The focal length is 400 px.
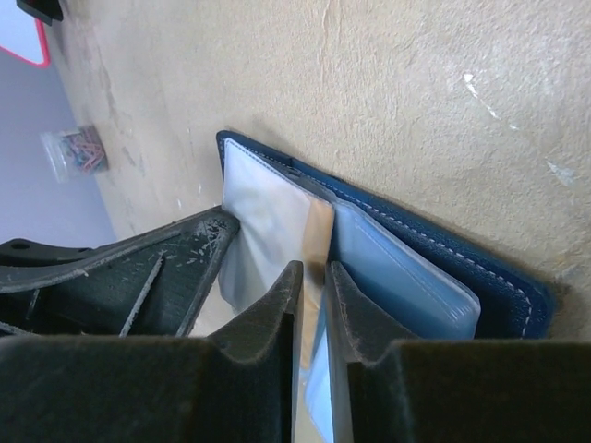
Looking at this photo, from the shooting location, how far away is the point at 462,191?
9.6 centimetres

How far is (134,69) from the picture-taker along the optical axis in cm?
28.5

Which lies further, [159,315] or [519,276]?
[159,315]

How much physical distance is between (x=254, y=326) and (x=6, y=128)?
67.5cm

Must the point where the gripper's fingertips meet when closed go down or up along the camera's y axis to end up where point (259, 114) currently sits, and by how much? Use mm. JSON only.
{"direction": "up", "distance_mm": 61}

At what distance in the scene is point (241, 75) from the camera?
16.7cm

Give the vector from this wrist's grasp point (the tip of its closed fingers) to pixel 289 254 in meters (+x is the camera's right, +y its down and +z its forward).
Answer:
(-0.009, -0.005, 0.007)

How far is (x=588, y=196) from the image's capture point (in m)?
0.073

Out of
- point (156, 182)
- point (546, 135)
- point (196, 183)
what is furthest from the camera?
point (156, 182)

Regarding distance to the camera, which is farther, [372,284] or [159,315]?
[159,315]

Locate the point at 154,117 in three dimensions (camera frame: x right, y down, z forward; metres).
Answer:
(-0.096, -0.071, 0.281)

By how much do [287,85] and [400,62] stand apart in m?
0.052

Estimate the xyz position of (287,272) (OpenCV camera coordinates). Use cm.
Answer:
(-0.2, 1.6, 12.9)

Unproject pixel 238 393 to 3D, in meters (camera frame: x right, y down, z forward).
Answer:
(-0.007, 0.020, 0.047)

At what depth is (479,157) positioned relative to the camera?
0.089 metres

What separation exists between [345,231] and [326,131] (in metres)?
0.033

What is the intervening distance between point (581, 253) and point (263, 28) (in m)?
0.121

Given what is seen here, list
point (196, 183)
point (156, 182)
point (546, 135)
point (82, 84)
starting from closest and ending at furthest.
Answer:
1. point (546, 135)
2. point (196, 183)
3. point (156, 182)
4. point (82, 84)

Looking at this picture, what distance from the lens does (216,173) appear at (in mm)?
222

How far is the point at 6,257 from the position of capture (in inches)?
7.65

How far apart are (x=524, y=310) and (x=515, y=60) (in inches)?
2.14

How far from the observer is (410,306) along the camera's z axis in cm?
11.0

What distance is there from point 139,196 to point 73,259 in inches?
8.95

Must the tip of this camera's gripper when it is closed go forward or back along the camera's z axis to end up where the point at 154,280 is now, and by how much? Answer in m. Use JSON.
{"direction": "forward", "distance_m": 0.028}

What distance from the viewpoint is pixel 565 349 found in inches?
1.27

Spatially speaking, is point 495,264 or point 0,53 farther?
point 0,53

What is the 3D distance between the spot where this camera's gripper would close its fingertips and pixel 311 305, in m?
0.015
